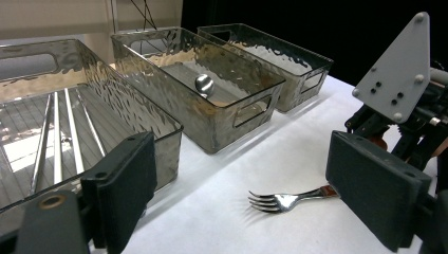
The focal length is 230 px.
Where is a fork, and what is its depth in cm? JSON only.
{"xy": [276, 203], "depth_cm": 26.0}
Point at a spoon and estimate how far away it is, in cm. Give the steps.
Pixel: (204, 83)
Edges: (197, 77), (211, 92)
Span in the image = √((211 - 197)² + (92 - 77)²) = 21 px
Physical span ≈ 3.8 cm
Distance from the camera = focal length · physical span / span in the image = 230 · 3.8 / 21 = 41.6 cm
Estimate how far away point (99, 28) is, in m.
1.292
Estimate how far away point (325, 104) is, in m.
0.476
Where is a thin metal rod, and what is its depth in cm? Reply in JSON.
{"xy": [43, 132], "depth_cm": 28.2}
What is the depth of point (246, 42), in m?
0.601
